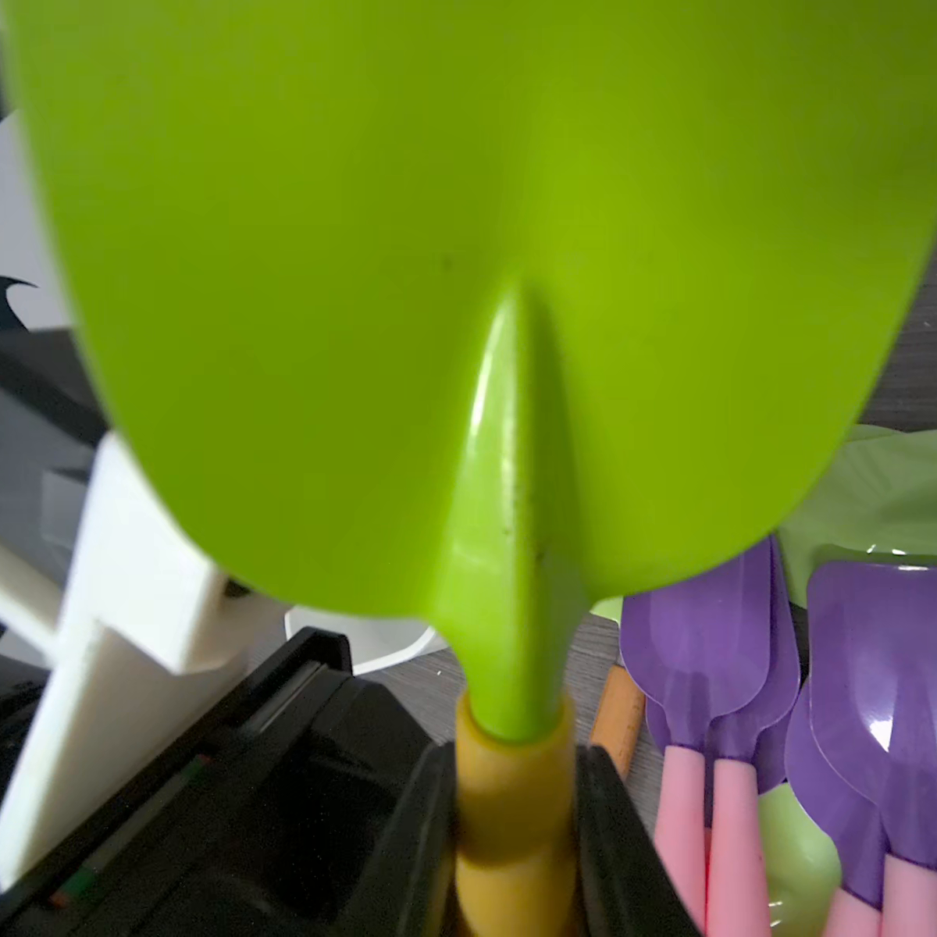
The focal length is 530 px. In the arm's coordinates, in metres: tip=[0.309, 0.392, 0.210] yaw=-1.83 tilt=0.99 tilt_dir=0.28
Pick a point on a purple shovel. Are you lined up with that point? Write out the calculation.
Purple shovel: pixel (920, 671)
Going straight down, the gripper lands at: (780, 712)
Error right in the image ≈ 0.053 m
Error up in the image ≈ 0.016 m
Image right, in the arm's axes = (cos(yaw), sin(yaw)) = (cos(-1.83), sin(-1.83)) = (-0.256, -0.967)
Image up, in the arm's axes = (-sin(yaw), cos(yaw)) = (0.967, -0.256)
Move = error right * image right + error up * image up = 0.053 * (-0.256, -0.967) + 0.016 * (0.967, -0.256) = (0.002, -0.055) m
Target = tip + move = (0.309, 0.392) + (0.002, -0.055) = (0.311, 0.337) m
Length of the move = sqrt(0.002^2 + (-0.055)^2) = 0.055 m
Lined up (within 0.02 m)? 0.055 >= 0.02, so no
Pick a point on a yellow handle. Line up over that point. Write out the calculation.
Yellow handle: pixel (499, 860)
Going straight down, the gripper lands at: (780, 712)
Error right in the image ≈ 0.014 m (measured in the arm's xy plane; from this camera angle, the point appears left of the landing spot)
Error up in the image ≈ -0.006 m
Image right, in the arm's axes = (cos(yaw), sin(yaw)) = (cos(-1.83), sin(-1.83)) = (-0.256, -0.967)
Image up, in the arm's axes = (-sin(yaw), cos(yaw)) = (0.967, -0.256)
Move = error right * image right + error up * image up = 0.014 * (-0.256, -0.967) + (-0.006) * (0.967, -0.256) = (-0.009, -0.012) m
Target = tip + move = (0.309, 0.392) + (-0.009, -0.012) = (0.300, 0.380) m
Length of the move = sqrt((-0.009)^2 + (-0.012)^2) = 0.015 m
Lined up before the move (within 0.02 m)? 0.015 < 0.02, so yes
